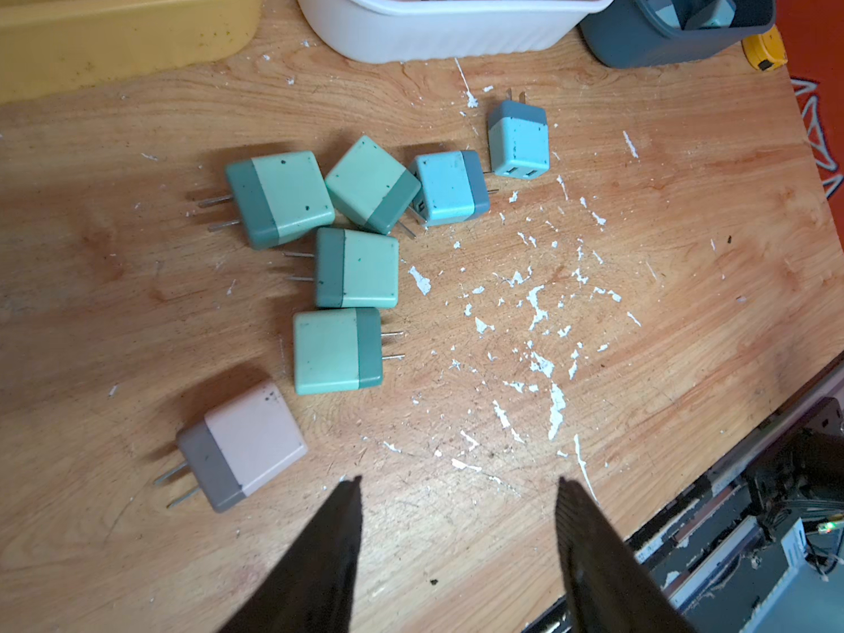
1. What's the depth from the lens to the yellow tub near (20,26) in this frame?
5.3 in
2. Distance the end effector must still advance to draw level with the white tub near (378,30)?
7.7 in
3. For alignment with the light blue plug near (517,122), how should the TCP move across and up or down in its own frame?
1.8 in to the right, 2.4 in up
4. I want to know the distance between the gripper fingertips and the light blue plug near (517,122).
9.7 in
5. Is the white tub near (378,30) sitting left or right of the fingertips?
left
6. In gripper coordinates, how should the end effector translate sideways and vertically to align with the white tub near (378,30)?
1.7 in to the left, 4.3 in up
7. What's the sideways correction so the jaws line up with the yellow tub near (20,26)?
6.1 in to the left
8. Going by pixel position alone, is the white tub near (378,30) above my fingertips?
yes
